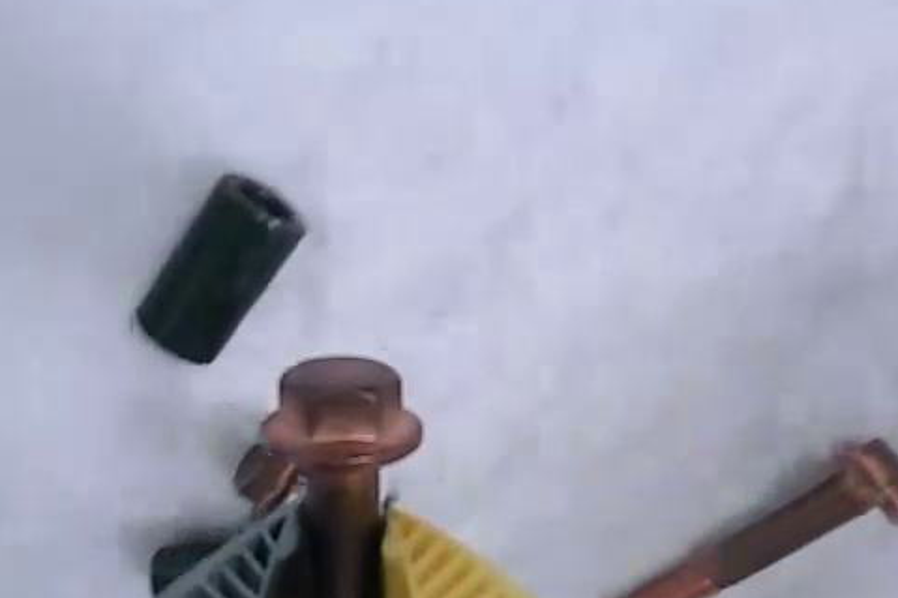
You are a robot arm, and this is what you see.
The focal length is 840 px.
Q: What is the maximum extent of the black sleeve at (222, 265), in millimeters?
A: Roughly 36 millimetres.
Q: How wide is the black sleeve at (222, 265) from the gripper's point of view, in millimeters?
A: Roughly 18 millimetres.
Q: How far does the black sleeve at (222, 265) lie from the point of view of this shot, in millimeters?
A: Roughly 154 millimetres.
